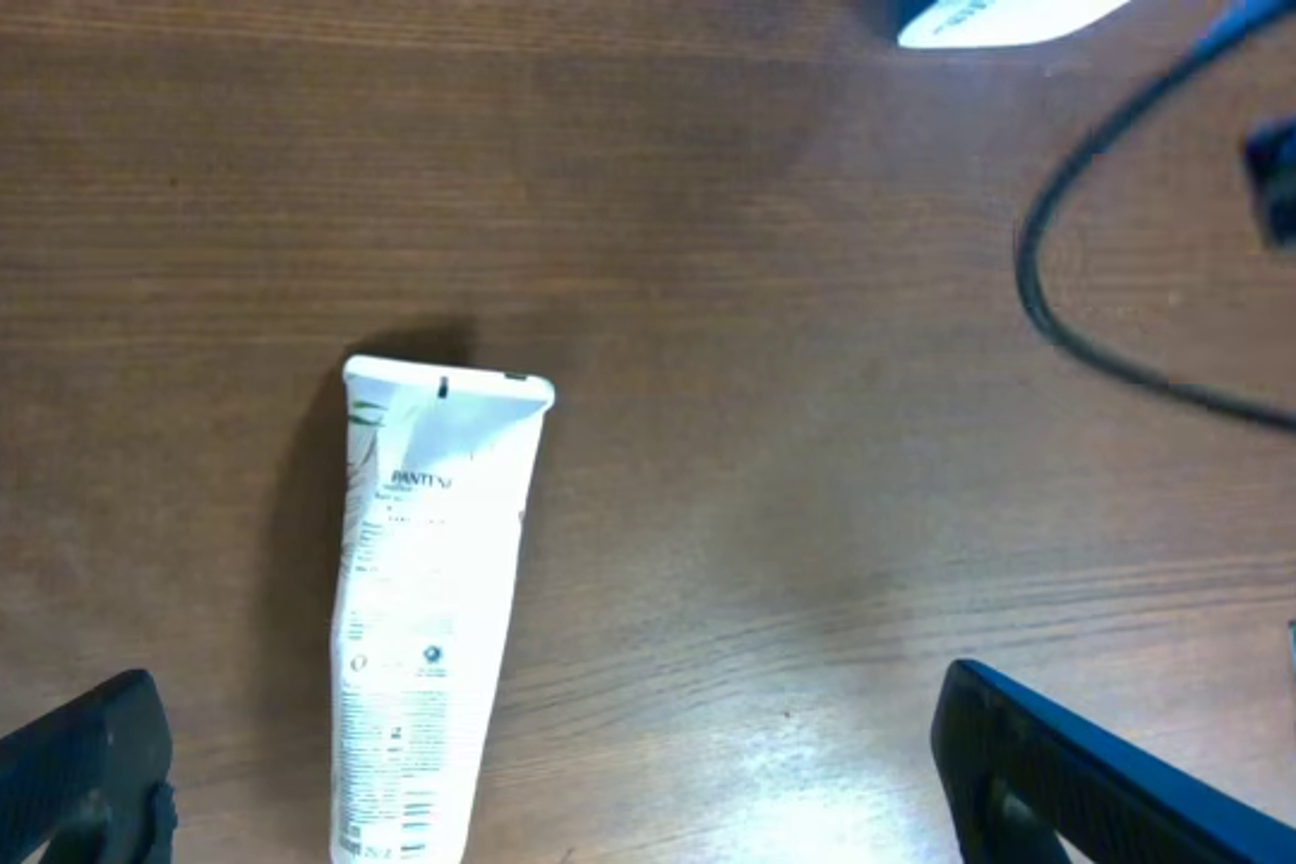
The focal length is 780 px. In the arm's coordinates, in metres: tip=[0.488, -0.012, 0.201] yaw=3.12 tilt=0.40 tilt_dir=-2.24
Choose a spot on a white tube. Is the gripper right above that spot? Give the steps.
White tube: at (445, 421)
Where the gripper would land: (422, 462)
Error right in the image: about 0.008 m
Error up in the image: about 0.013 m
Image right, in the arm's axes = (cos(yaw), sin(yaw)) = (cos(3.12), sin(3.12)) = (-1.000, 0.022)
Image up, in the arm's axes = (-sin(yaw), cos(yaw)) = (-0.022, -1.000)
Move = error right * image right + error up * image up = 0.008 * (-1.000, 0.022) + 0.013 * (-0.022, -1.000) = (-0.008, -0.013) m
Goal = tip + move = (0.488, -0.012) + (-0.008, -0.013) = (0.480, -0.025) m
Length of the move = sqrt((-0.008)^2 + (-0.013)^2) = 0.015 m
Lined up (within 0.02 m)? 0.015 < 0.02, so yes
